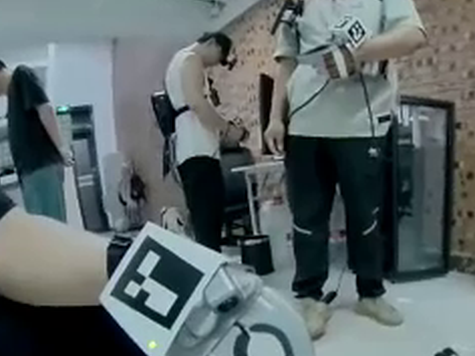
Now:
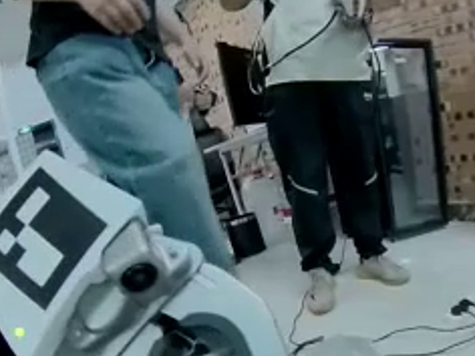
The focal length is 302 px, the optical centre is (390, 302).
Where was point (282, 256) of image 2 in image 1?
[288, 281]
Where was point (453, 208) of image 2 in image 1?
[455, 259]
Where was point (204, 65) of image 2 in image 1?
[243, 89]
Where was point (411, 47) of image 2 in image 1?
[434, 107]
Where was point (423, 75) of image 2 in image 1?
[443, 133]
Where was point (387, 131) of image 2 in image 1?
[405, 176]
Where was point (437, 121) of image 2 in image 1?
[450, 177]
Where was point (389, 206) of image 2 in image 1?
[394, 249]
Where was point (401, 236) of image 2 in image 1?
[402, 279]
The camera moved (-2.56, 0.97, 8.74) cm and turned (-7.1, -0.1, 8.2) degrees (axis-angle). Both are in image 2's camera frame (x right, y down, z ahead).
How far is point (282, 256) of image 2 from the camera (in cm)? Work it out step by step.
Same point in image 1: (288, 281)
Lens distortion: small
Corrected for the turn = (288, 281) rotated by (7.1, 0.1, -8.2) degrees = (283, 258)
Disparity in y = 258 - 256 = 2 px, too small to triangulate
Estimated depth ≈ 179.3 cm
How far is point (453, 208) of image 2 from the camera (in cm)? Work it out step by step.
Same point in image 1: (455, 259)
Lens distortion: small
Corrected for the turn = (455, 259) rotated by (7.1, 0.1, -8.2) degrees = (448, 211)
Disparity in x = 448 - 453 = -5 px, too small to triangulate
Estimated depth ≈ 184.3 cm
